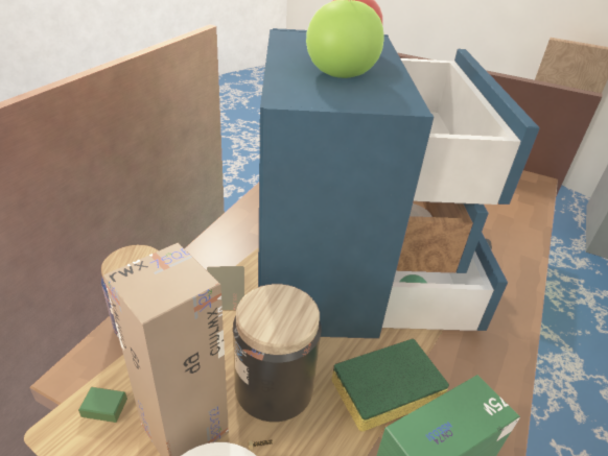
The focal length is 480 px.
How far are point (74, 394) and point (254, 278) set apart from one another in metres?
0.27

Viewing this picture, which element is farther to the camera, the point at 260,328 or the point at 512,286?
the point at 512,286

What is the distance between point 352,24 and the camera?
0.44m

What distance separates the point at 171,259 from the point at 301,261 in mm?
177

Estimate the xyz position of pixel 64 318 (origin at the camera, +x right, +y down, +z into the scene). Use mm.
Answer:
(-499, 190, 992)

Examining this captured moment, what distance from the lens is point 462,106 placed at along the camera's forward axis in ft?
1.93

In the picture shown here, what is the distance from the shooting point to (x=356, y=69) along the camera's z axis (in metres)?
0.47

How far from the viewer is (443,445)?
0.32 meters

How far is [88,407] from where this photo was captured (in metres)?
0.49

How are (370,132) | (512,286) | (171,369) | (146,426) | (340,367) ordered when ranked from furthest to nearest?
(512,286) → (340,367) → (146,426) → (370,132) → (171,369)

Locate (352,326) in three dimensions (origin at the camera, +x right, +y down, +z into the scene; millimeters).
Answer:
(60, 122, 595)

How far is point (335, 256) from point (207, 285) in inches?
7.65

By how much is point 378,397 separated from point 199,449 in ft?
0.63

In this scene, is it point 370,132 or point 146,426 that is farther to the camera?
point 146,426

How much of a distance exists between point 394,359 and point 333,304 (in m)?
0.09

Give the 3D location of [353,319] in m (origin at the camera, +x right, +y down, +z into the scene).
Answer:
(0.061, 0.112, 0.588)

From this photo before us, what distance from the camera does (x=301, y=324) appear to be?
1.496ft

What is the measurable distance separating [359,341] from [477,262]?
0.18 m

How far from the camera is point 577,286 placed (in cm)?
208.7

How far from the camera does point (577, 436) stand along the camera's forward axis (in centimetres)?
152.3

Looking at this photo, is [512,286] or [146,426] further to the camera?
[512,286]

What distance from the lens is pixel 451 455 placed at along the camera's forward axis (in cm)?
31.0

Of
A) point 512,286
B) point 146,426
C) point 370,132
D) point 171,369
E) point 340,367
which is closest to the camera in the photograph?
point 171,369
